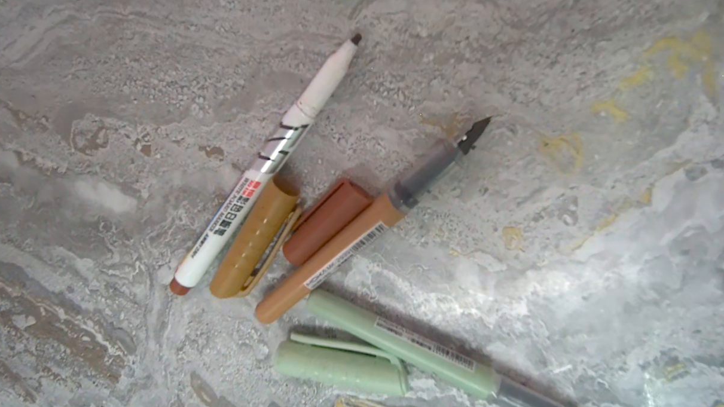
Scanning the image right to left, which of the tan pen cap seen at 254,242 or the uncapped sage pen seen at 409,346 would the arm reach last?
the tan pen cap
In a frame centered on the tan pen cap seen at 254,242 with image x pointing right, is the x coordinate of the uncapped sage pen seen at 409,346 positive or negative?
positive
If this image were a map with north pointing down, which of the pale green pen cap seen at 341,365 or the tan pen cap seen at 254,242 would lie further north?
the pale green pen cap
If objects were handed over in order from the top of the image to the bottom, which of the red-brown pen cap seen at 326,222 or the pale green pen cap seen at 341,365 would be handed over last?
the pale green pen cap
